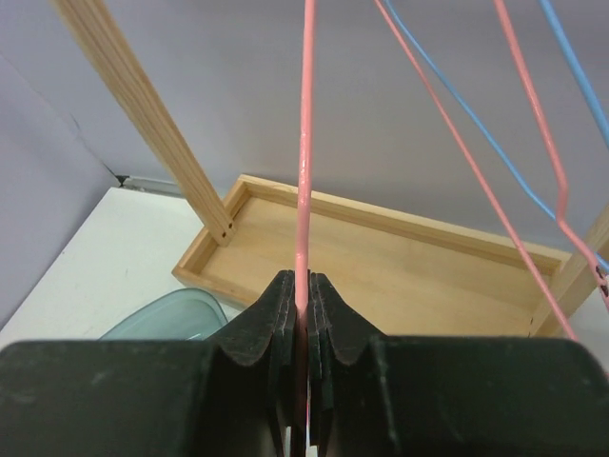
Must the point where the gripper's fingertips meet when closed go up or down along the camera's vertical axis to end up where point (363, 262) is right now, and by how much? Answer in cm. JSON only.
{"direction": "down", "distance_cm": 3.9}

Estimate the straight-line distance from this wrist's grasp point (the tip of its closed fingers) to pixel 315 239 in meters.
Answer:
0.52

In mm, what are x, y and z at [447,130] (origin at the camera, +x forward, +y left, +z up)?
(487, -190, 126)

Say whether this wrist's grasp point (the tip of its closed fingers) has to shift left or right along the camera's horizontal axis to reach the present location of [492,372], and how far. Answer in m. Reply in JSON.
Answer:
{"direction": "right", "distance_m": 0.019}

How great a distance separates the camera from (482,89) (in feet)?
1.39

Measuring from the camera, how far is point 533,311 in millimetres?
517

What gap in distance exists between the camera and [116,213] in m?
0.83

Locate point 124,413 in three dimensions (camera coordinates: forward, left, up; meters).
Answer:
(0.029, 0.014, -0.014)

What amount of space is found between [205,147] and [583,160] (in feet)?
1.95

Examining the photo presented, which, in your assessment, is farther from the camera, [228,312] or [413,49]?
[228,312]

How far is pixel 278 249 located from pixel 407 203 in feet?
0.78

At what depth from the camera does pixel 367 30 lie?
41.6 centimetres

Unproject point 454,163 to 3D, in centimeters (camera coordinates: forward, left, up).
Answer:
(52.7, -21.4, 9.0)

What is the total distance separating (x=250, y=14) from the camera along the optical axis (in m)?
0.45

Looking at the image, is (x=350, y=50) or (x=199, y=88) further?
(x=199, y=88)

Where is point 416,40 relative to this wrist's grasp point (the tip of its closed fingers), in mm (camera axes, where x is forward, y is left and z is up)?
(255, -127, 222)

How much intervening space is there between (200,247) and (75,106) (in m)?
0.39

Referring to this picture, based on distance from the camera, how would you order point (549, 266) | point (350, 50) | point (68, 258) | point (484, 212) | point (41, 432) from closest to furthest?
point (41, 432) < point (350, 50) < point (549, 266) < point (484, 212) < point (68, 258)

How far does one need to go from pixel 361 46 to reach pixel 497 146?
0.21m

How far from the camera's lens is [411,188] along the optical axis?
60.3 centimetres

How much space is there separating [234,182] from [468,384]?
0.77 m

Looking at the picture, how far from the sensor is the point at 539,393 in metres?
0.03

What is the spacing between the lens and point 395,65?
43.8 centimetres

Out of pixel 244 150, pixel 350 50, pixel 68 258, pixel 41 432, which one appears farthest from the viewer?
pixel 68 258

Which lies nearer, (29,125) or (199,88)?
(199,88)

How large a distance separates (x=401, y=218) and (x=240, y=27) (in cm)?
36.1

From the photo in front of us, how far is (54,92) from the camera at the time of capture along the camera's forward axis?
0.71 metres
